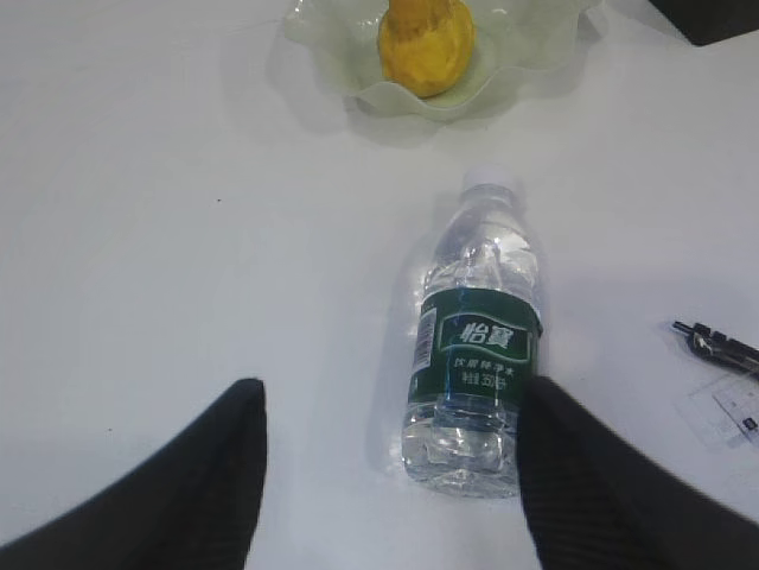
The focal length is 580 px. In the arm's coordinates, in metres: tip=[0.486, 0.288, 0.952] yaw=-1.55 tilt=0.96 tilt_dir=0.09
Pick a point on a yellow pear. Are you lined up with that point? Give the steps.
Yellow pear: at (427, 43)
Spot straight below the gripper: (422, 552)
Error right in the picture ≈ 0.013 m
Error up in the picture ≈ 0.298 m
Picture right, in the arm's axes = (cos(yaw), sin(yaw)) = (cos(-1.55), sin(-1.55)) = (0.021, -1.000)
Picture up, in the arm's axes = (-sin(yaw), cos(yaw)) = (1.000, 0.021)
Move = error right · picture right + error up · picture up = 0.013 · (0.021, -1.000) + 0.298 · (1.000, 0.021) = (0.298, -0.007) m
Target = tip + move = (0.486, 0.288) + (0.298, -0.007) = (0.784, 0.281) m
Distance to move = √(0.298² + (-0.007)²) = 0.298 m
Lined up (within 0.02 m)? 0.298 ≥ 0.02, so no
